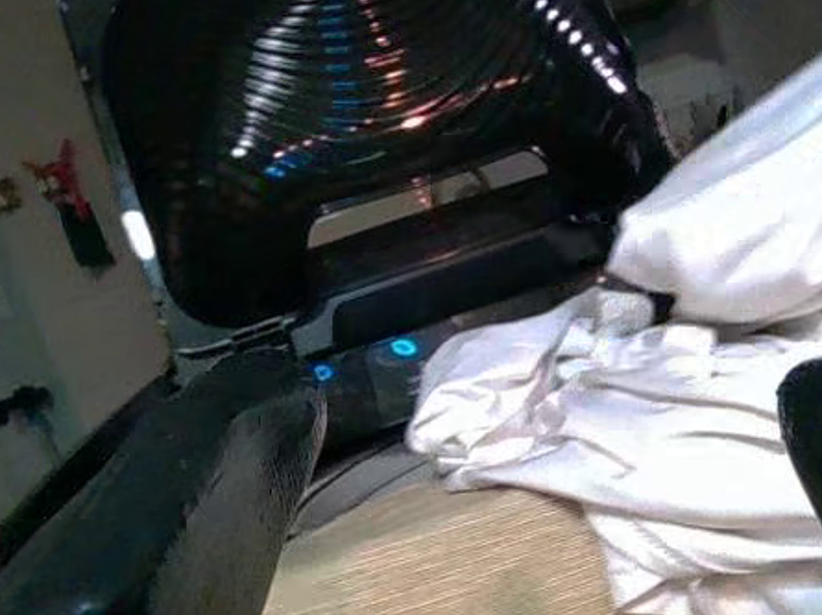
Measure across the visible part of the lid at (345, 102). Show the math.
Real span ~ 45.8 cm
Endpoints: (118, 177), (610, 16)
Span in pixels = sqrt((610 - 118)**2 + (177 - 16)**2) = 518 px
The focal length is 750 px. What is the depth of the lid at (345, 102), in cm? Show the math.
Distance = focal length * real span / span in pixels = 750 * 45.8 / 518 = 66.3 cm
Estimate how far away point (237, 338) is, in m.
0.660
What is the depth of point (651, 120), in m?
0.713
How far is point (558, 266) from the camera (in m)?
0.722
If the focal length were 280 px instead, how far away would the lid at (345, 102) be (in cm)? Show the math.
Distance = focal length * real span / span in pixels = 280 * 45.8 / 518 = 24.8 cm
